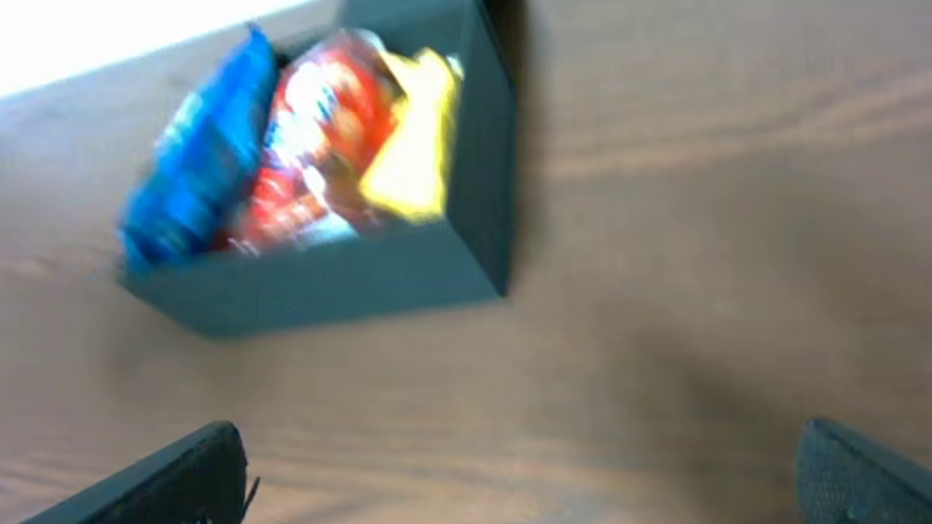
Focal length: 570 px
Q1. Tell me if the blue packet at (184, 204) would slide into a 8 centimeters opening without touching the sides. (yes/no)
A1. yes

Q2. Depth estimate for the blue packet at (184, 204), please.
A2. 11.8 inches

